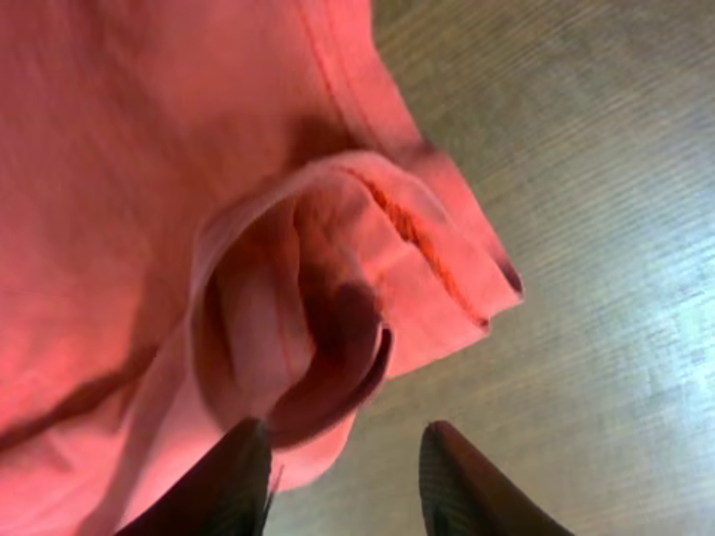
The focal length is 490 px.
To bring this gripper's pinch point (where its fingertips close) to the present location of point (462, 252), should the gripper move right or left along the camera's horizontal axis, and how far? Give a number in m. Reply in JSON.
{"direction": "right", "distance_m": 0.033}

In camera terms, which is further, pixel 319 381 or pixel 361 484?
pixel 361 484

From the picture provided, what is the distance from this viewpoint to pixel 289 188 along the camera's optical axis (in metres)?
0.134

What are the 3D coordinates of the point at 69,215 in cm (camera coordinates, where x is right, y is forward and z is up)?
(-10.0, 16.3, 1.8)

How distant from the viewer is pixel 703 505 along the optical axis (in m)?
0.155

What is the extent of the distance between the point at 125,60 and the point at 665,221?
0.161m

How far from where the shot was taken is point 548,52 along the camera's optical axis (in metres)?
0.125

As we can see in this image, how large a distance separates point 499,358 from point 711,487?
7.7 cm

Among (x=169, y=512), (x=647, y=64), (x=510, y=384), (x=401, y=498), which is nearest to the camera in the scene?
(x=169, y=512)

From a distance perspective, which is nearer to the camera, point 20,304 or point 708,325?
point 708,325

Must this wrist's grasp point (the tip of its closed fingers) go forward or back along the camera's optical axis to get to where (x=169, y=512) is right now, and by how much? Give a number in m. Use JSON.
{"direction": "back", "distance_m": 0.037}

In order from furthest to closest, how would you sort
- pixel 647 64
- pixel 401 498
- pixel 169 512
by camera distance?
pixel 401 498 → pixel 647 64 → pixel 169 512

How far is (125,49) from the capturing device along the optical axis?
141mm

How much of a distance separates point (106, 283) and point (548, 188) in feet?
0.491

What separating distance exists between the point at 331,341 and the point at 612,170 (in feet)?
0.300

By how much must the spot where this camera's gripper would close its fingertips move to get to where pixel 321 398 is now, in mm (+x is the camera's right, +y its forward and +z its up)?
(-8, 47, -4)

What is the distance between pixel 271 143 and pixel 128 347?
0.095 meters

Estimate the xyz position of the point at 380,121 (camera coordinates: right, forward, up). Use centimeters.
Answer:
(0.6, 13.5, 4.1)

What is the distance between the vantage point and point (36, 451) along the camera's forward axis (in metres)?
0.192

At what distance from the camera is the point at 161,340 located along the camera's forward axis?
0.171 metres

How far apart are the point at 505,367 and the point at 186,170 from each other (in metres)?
0.118

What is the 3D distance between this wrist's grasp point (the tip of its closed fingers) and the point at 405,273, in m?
0.059

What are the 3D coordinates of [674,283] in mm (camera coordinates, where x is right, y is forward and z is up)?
(88, 137, -4)

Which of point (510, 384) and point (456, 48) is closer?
point (456, 48)

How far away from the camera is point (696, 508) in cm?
15.6

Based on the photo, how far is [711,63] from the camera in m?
0.120

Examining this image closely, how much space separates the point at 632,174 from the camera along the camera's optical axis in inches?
5.12
